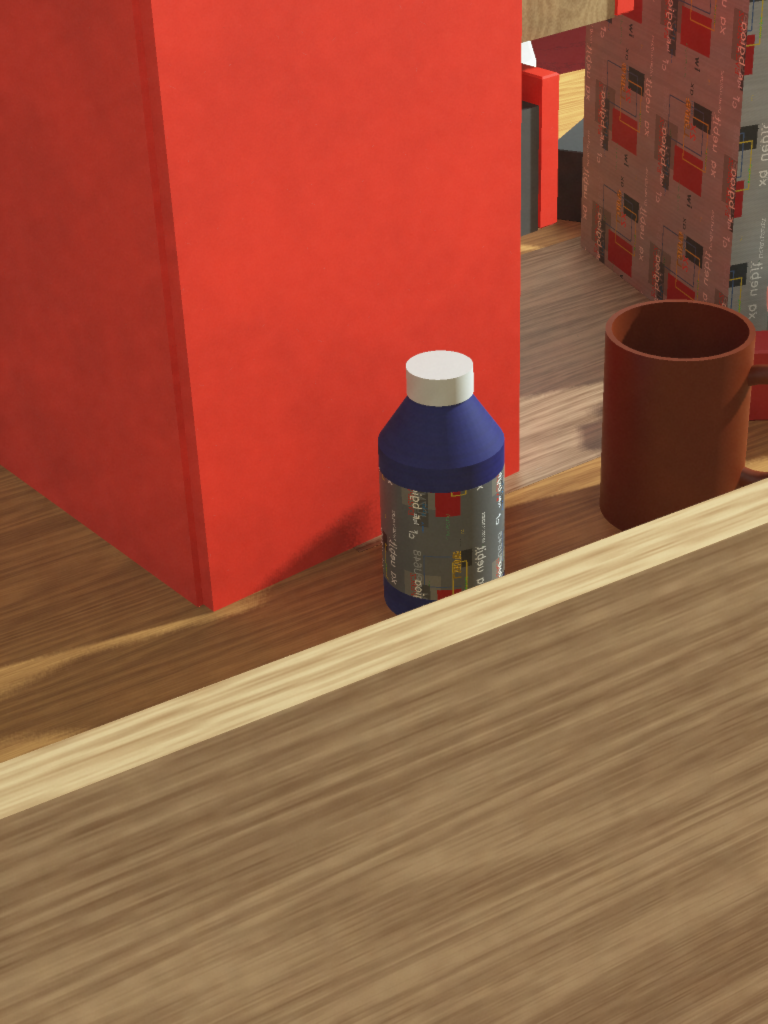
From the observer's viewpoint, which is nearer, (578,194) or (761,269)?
(761,269)

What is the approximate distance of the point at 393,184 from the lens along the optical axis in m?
0.79

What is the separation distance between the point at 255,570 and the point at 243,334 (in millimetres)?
123

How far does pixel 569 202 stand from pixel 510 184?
40.7cm

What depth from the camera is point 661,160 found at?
1056 millimetres

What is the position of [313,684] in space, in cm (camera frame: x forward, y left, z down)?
(44.2, 1.8, 4.5)

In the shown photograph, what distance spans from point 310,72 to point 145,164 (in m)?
0.08

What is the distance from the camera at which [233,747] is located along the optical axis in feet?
1.41

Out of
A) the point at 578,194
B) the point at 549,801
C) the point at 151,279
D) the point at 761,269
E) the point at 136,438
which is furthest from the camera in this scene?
the point at 578,194

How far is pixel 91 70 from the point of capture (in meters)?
0.72

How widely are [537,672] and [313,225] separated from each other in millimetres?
342

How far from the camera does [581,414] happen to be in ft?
3.20

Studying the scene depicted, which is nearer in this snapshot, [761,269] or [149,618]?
[149,618]

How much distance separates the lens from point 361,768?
457 mm

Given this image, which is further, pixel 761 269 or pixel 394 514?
pixel 761 269

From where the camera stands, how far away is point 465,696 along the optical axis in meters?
0.47

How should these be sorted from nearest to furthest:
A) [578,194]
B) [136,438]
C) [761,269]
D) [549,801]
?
[549,801]
[136,438]
[761,269]
[578,194]

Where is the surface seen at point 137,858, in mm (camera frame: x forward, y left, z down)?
(428, 62, 87)

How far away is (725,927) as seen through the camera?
584 millimetres

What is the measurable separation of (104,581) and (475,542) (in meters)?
0.19

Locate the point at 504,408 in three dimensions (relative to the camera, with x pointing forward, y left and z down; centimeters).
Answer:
(89.4, -6.3, -5.4)

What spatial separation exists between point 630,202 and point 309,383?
392 mm

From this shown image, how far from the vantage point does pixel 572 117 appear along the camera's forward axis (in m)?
1.45
